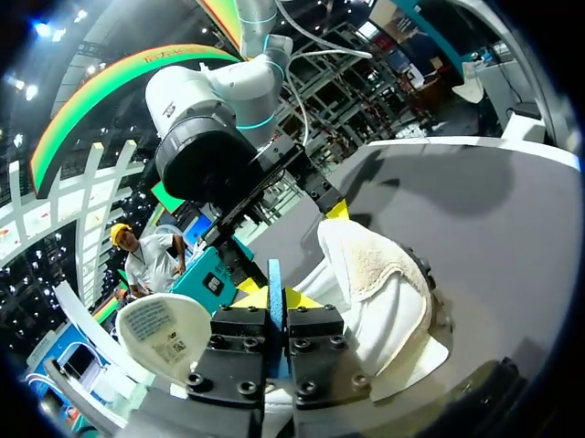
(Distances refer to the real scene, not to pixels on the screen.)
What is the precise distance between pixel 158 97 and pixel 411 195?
392 mm

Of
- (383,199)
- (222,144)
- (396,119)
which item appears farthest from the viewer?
(396,119)

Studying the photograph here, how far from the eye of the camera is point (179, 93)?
17.1cm

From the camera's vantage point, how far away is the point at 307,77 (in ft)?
5.856

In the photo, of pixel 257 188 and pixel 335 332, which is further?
pixel 257 188

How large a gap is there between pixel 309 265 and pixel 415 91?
284.8cm

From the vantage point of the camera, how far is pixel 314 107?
1.958 meters

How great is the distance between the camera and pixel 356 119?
2057 millimetres

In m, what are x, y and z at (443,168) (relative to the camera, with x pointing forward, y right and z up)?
(0.220, 0.246, 0.078)

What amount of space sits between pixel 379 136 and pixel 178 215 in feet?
22.841

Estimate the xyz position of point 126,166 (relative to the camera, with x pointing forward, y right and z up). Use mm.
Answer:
(4021, -4588, 1498)

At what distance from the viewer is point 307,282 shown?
0.136m

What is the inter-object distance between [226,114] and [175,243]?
62.05 inches

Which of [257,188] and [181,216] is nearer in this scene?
[257,188]

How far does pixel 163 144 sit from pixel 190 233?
265.46 inches

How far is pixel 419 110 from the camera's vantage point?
72.67 inches

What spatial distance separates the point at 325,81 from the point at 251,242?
1962mm

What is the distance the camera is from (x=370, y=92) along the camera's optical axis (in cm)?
181.3

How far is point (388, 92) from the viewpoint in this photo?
1.974 metres

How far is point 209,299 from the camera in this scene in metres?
0.412

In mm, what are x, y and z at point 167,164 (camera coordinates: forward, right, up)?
(111, -80, 37)

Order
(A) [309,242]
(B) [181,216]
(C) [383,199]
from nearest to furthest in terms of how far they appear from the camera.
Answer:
(C) [383,199] < (A) [309,242] < (B) [181,216]

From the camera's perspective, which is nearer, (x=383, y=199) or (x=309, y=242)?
(x=383, y=199)
